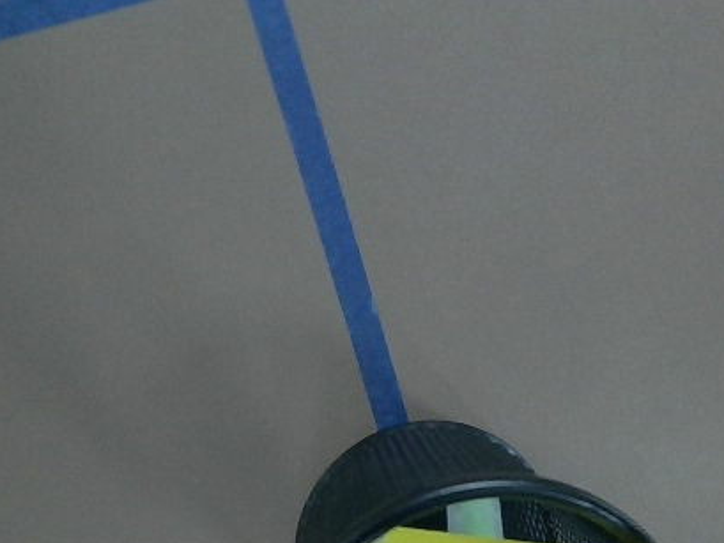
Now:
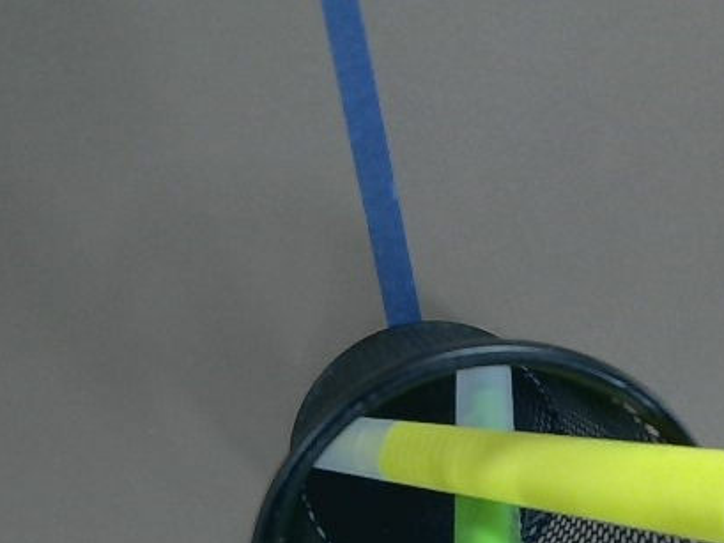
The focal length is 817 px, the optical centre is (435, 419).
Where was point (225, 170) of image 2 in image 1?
[216, 303]
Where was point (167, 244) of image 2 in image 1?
[167, 375]
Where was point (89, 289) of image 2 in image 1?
[98, 422]
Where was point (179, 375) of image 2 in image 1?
[187, 494]
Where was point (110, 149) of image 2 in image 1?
[108, 294]
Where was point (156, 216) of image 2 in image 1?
[155, 351]
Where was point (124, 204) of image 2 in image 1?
[125, 342]
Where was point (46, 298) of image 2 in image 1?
[59, 434]
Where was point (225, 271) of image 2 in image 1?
[223, 394]
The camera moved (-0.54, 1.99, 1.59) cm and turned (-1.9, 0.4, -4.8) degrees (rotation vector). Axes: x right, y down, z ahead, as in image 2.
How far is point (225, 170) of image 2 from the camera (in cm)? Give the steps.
Same point in image 1: (216, 303)
Lens distortion: small
With the camera's turn undone = (216, 303) rotated by (1.9, -0.4, 4.8) degrees = (220, 257)
Disparity in y = 257 − 170 = 87 px
Pixels from centre = 257 − 419 = -162 px
Depth = (focal length × move down − pixels from centre × move ahead) ÷ disparity = (817 × 1.99 − (-162) × 1.59) ÷ 87 = (1625.83 − (-257.58)) ÷ 87 = 1883.41 ÷ 87 = 21.6 cm
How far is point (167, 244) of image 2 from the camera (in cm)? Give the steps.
Same point in image 1: (167, 375)
Lens distortion: small
With the camera's turn undone = (167, 375) rotated by (1.9, -0.4, 4.8) degrees = (166, 325)
Disparity in y = 325 − 244 = 81 px
Pixels from centre = 325 − 419 = -94 px
Depth = (focal length × move down − pixels from centre × move ahead) ÷ disparity = (817 × 1.99 − (-94) × 1.59) ÷ 81 = (1625.83 − (-149.46)) ÷ 81 = 1775.29 ÷ 81 = 21.9 cm
